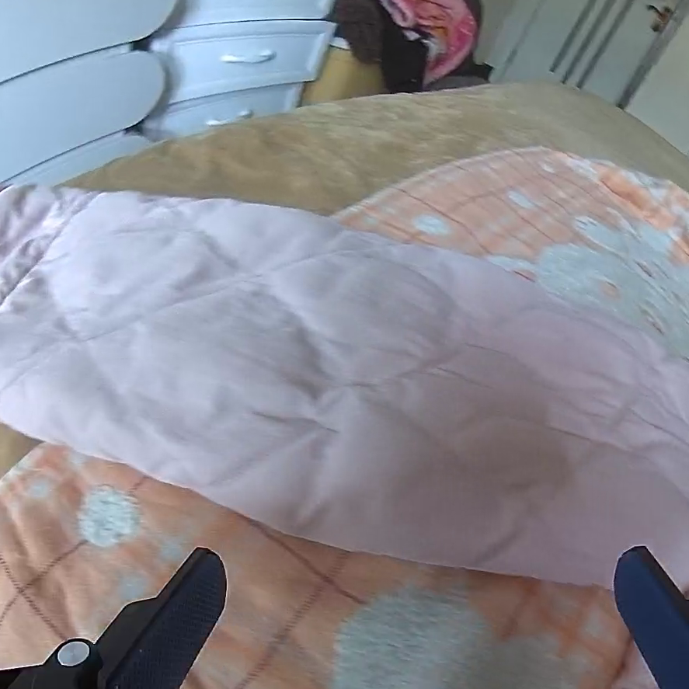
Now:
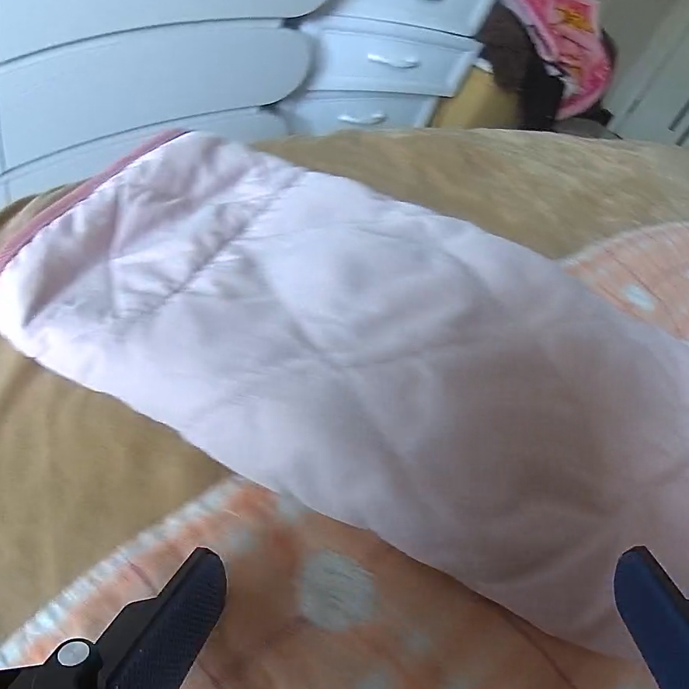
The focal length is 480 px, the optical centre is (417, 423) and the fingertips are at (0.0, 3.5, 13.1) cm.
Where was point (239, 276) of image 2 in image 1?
[28, 294]
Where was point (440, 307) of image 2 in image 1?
[168, 275]
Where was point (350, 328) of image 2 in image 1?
[97, 311]
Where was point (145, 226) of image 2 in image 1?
out of view
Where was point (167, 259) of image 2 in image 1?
out of view
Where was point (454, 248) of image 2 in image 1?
[203, 225]
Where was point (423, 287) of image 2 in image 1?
[158, 263]
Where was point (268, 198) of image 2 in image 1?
[61, 226]
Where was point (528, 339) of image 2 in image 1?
[253, 282]
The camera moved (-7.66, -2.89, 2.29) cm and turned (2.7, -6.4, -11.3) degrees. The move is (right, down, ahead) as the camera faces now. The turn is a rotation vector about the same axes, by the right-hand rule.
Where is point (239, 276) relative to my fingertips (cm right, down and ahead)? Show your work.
In image 1: (28, 294)
Lens distortion: too large to triangulate
Estimated depth ~ 14.9 cm
Right of the camera ~ -6.0 cm
Down from the camera ~ -5.0 cm
Offset = (right, down, depth) - fingertips = (-6.0, -5.0, 14.9) - (0.0, 3.5, 13.1) = (-6.0, -8.5, 1.8) cm
Between the fingers? no
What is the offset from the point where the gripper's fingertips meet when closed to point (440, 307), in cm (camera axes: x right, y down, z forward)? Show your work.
In image 1: (168, 275)
Lens distortion: too large to triangulate
Estimated depth ~ 16.1 cm
Right of the camera = (x - centre x) * depth / focal length = (440 - 417) * 16.1 / 480 = 0.8 cm
Down from the camera = (y - centre y) * depth / focal length = (307 - 423) * 16.1 / 480 = -3.9 cm
Offset = (right, down, depth) - fingertips = (0.8, -3.9, 16.1) - (0.0, 3.5, 13.1) = (0.8, -7.4, 3.0) cm
Between the fingers? no
